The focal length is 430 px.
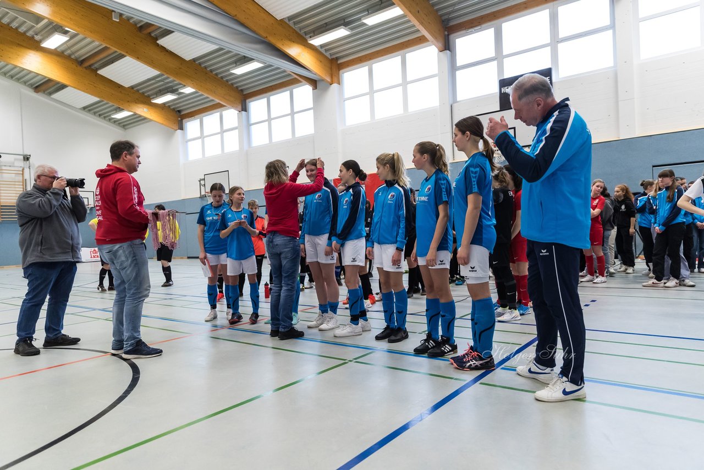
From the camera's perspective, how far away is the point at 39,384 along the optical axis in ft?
9.98

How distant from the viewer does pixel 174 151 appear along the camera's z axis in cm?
2164

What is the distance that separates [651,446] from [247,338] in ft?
10.9

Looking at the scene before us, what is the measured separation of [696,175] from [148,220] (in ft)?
38.6

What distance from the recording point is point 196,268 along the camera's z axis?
14641 mm

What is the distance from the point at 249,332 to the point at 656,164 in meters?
10.9

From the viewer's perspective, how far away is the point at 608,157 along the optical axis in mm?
11227

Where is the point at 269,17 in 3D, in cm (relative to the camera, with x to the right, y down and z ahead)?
(-257, -677, 1339)

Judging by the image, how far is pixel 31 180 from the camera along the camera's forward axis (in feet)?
64.7

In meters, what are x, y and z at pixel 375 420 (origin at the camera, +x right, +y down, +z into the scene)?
(0.12, 0.96, 2.22)

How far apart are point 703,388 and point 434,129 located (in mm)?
12296

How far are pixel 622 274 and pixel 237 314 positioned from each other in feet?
23.7

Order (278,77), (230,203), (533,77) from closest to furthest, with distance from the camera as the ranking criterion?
(533,77), (230,203), (278,77)

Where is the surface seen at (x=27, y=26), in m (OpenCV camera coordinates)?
(-11.90, -7.66, 15.74)

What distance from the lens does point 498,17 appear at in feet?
41.8

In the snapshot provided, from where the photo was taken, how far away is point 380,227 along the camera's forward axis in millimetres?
3777

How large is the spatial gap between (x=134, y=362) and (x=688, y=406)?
12.3 feet

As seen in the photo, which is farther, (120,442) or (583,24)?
(583,24)

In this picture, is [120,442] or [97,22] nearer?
[120,442]

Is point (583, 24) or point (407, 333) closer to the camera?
point (407, 333)

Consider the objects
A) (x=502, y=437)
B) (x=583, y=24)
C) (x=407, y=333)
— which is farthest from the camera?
(x=583, y=24)

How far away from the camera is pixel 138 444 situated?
2059 millimetres

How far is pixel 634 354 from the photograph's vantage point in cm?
318
